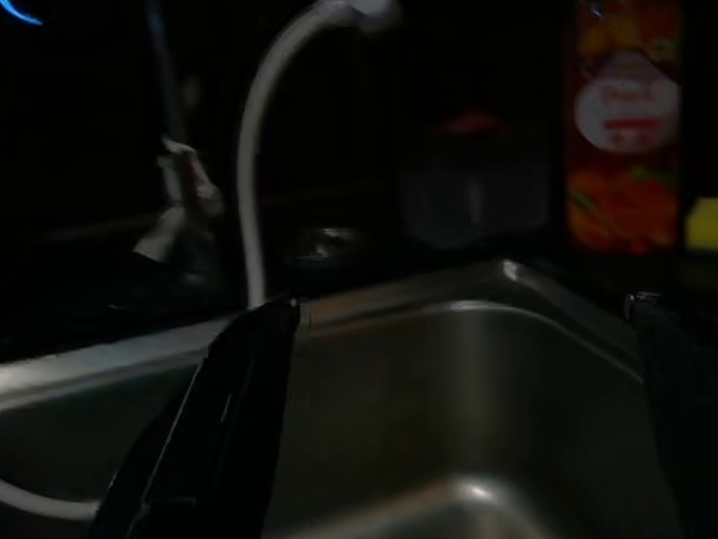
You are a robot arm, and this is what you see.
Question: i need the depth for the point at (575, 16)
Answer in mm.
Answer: about 446 mm

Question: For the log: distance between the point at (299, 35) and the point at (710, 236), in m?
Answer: about 0.330 m

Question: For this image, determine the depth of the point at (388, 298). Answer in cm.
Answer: about 51.9 cm

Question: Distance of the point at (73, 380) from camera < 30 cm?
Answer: no

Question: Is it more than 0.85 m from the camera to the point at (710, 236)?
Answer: no

